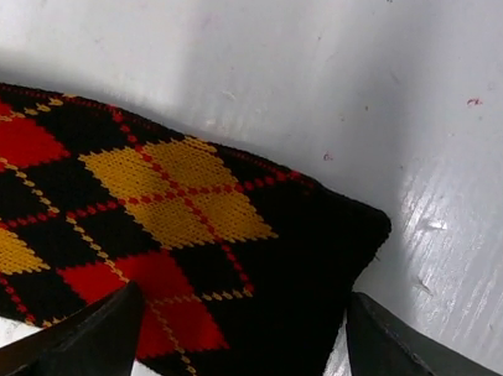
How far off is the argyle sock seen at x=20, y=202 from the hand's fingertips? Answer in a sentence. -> The straight-line distance between the gripper tips and the argyle sock seen at x=20, y=202 is 7.3cm.
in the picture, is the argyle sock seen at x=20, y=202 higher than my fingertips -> Yes.
